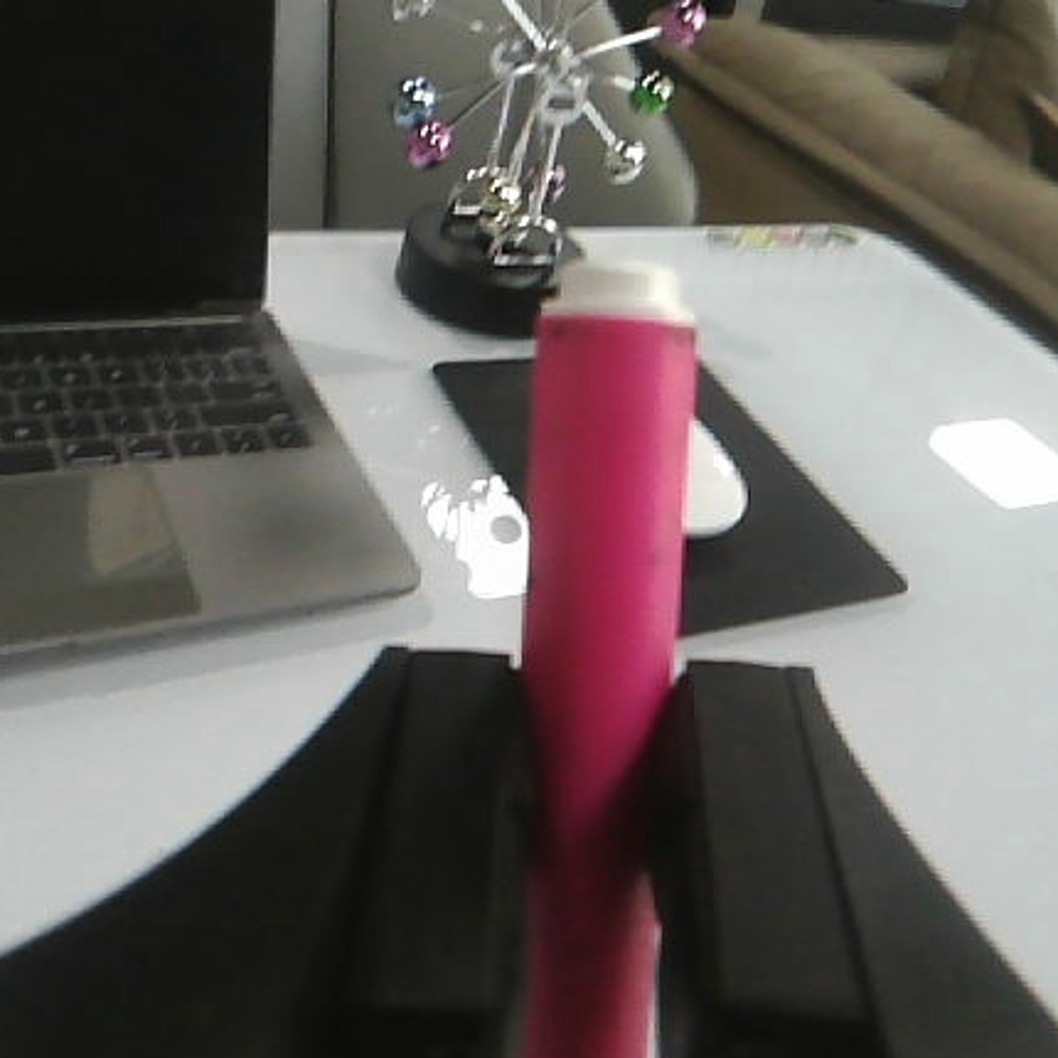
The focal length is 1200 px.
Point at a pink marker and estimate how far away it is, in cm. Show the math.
Pixel: (613, 335)
Edges: (526, 690), (664, 697)
Size in pixels = √((664 − 526)² + (697 − 690)²) = 138 px
Physical size ≈ 1.2 cm
Distance from the camera = focal length × physical size / size in pixels = 1200 × 1.2 / 138 = 10.4 cm
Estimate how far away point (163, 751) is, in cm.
38.4
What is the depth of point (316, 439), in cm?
52.2
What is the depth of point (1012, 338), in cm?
82.6
